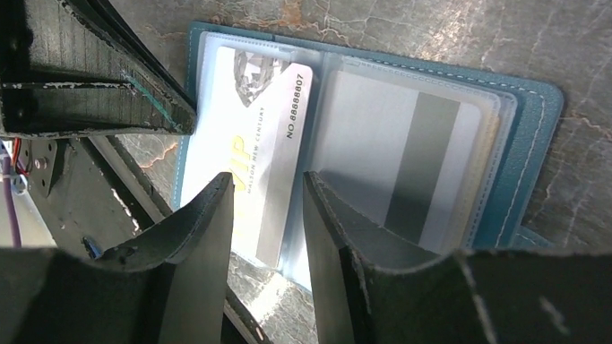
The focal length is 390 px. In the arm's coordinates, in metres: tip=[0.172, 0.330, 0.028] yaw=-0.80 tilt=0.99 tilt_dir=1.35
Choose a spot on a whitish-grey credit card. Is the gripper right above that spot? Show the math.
Whitish-grey credit card: pixel (245, 140)
Going straight down, the gripper lands at: (291, 173)
Offset right in the image ≈ -0.024 m
Offset up in the image ≈ 0.012 m
Image right, in the arm's axes = (cos(yaw), sin(yaw)) = (cos(-0.80), sin(-0.80)) = (0.697, -0.717)
Image up, in the arm's axes = (-sin(yaw), cos(yaw)) = (0.717, 0.697)
Move = offset right × image right + offset up × image up = -0.024 × (0.697, -0.717) + 0.012 × (0.717, 0.697) = (-0.008, 0.026) m
New position = tip + move = (0.172, 0.330) + (-0.008, 0.026) = (0.164, 0.356) m
Distance to move = √((-0.008)² + 0.026²) = 0.027 m
Lined up (within 0.02 m)? 0.027 ≥ 0.02, so no
